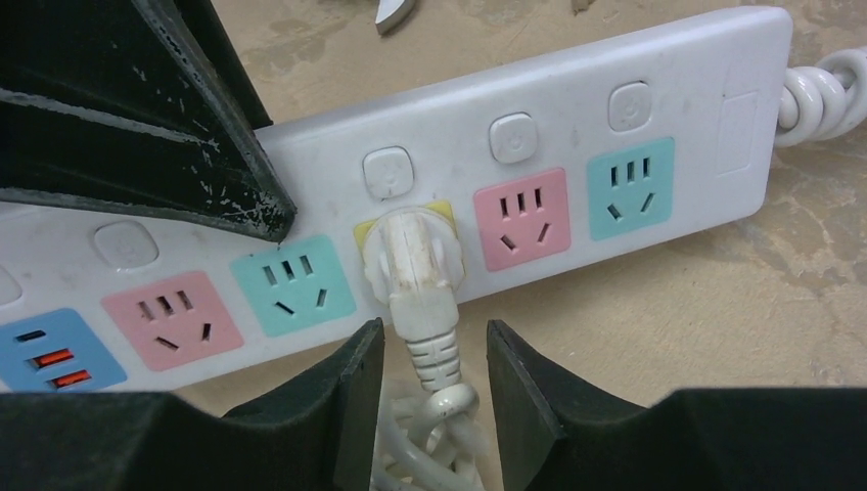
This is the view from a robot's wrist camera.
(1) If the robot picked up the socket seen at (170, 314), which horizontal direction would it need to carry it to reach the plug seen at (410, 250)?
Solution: Right
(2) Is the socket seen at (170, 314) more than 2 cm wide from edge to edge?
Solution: Yes
